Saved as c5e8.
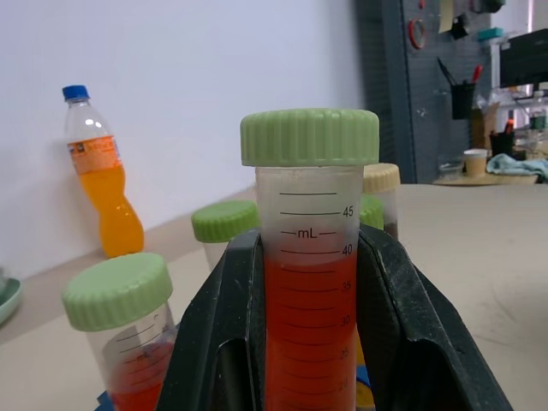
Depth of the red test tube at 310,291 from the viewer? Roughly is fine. Roughly 3 inches.
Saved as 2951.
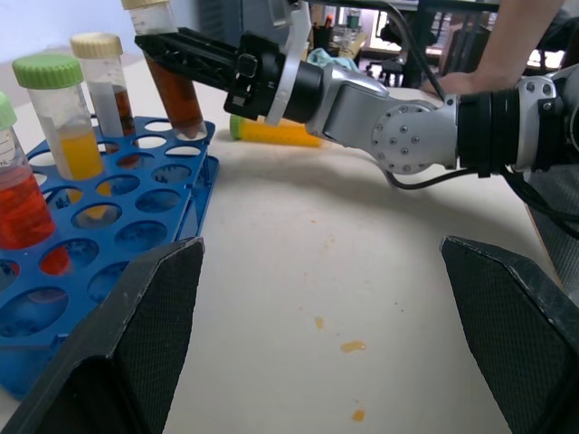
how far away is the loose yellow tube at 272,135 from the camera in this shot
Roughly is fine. Roughly 15 inches.
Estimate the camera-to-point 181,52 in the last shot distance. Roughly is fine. Roughly 10 inches.
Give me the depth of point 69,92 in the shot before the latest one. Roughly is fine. Roughly 17 inches.
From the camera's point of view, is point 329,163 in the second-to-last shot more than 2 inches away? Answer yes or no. Yes.
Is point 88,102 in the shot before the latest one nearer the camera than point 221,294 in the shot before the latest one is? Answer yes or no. No.
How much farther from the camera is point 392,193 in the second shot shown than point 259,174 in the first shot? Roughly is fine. 10 inches.
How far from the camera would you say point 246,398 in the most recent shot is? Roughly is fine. Roughly 7 inches.
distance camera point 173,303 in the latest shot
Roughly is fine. Roughly 3 inches.
